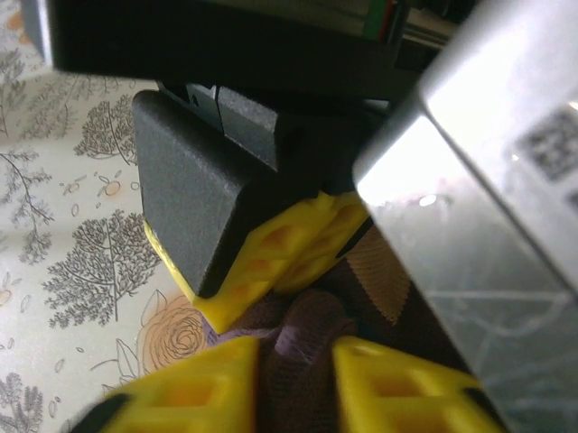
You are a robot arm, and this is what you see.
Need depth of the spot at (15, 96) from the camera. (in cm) approximately 25.8 centimetres
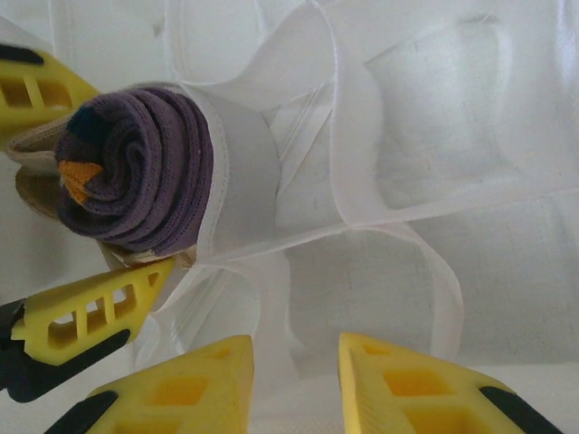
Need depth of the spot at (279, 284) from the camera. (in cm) approximately 19.7 centimetres
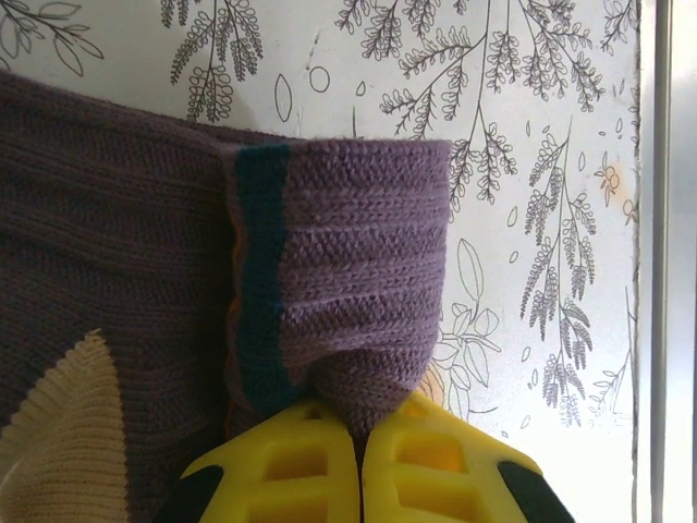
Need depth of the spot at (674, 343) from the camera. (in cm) approximately 18.1 centimetres
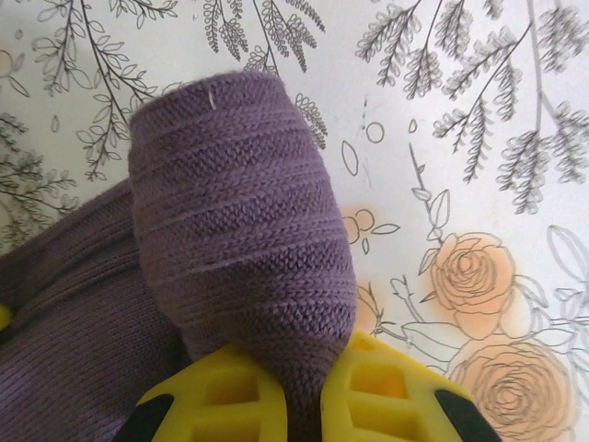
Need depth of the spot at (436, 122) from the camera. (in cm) approximately 11.2 centimetres
